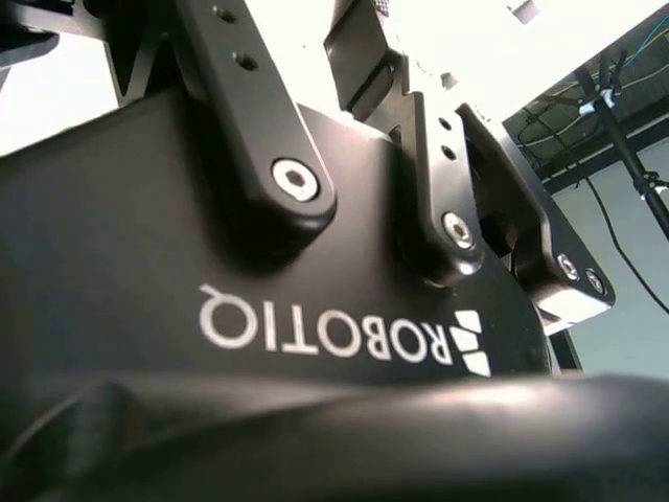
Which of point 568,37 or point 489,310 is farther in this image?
point 568,37

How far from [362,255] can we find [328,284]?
0.011 metres

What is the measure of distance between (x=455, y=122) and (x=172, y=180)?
3.01 inches

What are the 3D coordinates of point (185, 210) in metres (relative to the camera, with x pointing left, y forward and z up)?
(0.023, 0.065, 0.006)

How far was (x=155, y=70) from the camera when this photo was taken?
0.090m

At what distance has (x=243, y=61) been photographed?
8.1 cm

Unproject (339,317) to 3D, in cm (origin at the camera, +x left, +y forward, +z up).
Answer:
(-0.1, 6.9, -1.1)

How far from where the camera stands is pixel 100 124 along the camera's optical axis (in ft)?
0.217

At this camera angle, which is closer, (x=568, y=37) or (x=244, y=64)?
(x=244, y=64)

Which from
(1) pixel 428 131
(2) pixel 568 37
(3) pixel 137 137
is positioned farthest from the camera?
(2) pixel 568 37

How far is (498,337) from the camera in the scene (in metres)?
0.087

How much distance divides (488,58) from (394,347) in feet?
0.474

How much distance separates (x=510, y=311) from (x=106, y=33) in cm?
12.2

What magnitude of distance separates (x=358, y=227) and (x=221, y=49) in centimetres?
4.2

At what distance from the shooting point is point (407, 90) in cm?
11.3

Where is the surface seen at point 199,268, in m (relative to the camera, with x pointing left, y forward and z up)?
(0.020, 0.062, -0.003)

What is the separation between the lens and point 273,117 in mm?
74

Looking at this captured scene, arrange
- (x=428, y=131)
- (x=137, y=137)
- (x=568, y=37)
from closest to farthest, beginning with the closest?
(x=137, y=137) < (x=428, y=131) < (x=568, y=37)

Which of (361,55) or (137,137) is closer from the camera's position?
(137,137)

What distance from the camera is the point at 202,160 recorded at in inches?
2.83

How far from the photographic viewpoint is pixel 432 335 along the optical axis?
3.05 inches

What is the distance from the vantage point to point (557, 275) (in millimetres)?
102
